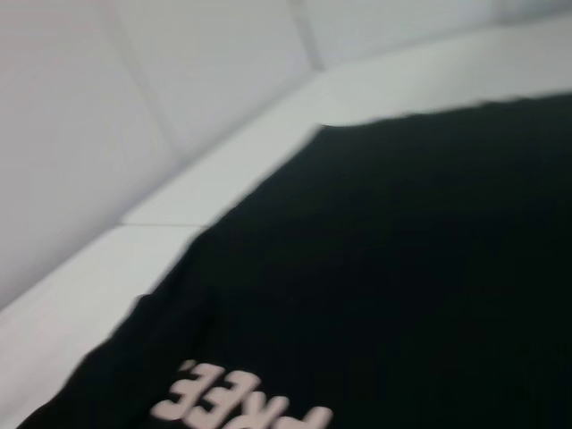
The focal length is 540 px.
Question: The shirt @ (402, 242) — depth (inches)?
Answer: I'd say 18.5 inches.

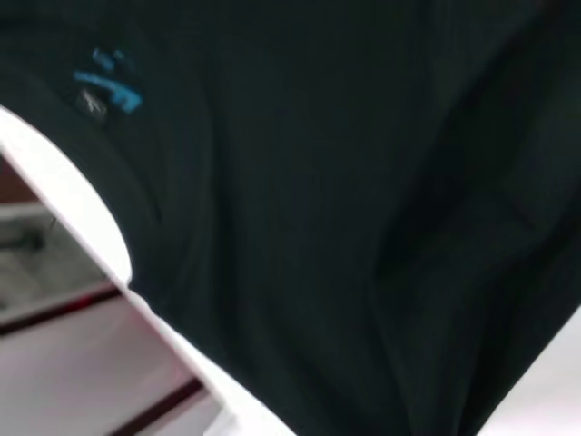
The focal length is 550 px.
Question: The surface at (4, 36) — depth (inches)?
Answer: I'd say 12.1 inches.

